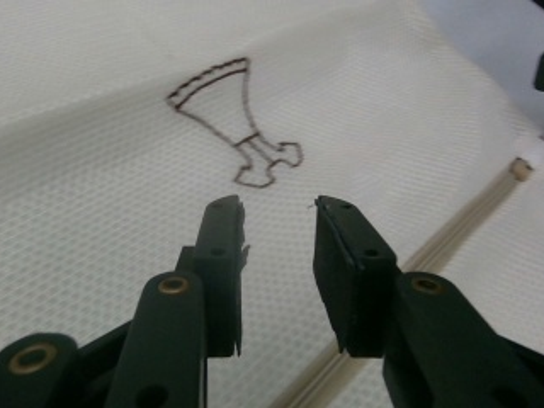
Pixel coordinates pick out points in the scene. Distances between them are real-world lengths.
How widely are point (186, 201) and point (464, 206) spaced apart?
0.558ft

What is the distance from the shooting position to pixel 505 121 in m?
0.29

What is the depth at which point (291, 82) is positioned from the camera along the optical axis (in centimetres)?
23.6

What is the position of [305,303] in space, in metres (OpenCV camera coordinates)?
(0.015, 0.046, 0.174)

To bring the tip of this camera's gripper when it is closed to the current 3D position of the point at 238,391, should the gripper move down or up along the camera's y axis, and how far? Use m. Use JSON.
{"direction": "down", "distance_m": 0.069}

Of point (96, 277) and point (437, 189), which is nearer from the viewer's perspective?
point (96, 277)

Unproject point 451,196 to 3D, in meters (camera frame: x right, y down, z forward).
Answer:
(0.110, -0.005, 0.236)

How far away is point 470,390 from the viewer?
0.05 metres

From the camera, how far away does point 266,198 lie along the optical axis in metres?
0.19

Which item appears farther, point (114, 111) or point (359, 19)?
point (359, 19)

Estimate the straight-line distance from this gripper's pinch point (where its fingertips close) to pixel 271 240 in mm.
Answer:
70

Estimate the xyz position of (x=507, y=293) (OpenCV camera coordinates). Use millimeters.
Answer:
(131, 50, 215)

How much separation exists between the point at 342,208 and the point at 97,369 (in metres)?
0.06

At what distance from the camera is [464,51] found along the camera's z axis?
0.31m

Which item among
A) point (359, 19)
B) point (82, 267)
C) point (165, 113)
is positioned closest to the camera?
point (82, 267)

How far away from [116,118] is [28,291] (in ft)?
0.30

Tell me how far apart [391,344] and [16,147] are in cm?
17.5

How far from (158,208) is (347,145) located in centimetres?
12.0

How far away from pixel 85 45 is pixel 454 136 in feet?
0.79

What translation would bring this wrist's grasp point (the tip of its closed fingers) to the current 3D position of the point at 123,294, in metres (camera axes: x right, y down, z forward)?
(-0.063, 0.031, 0.036)

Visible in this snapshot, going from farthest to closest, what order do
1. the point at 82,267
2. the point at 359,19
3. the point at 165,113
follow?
the point at 359,19 > the point at 165,113 > the point at 82,267

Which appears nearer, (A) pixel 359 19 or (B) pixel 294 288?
(B) pixel 294 288

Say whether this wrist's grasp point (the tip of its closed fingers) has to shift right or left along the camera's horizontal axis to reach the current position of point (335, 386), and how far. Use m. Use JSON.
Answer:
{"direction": "right", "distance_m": 0.027}

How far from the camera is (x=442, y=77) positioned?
0.29 meters

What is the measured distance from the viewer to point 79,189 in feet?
0.53

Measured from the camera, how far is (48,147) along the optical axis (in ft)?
0.55

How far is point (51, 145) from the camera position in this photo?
6.57 inches
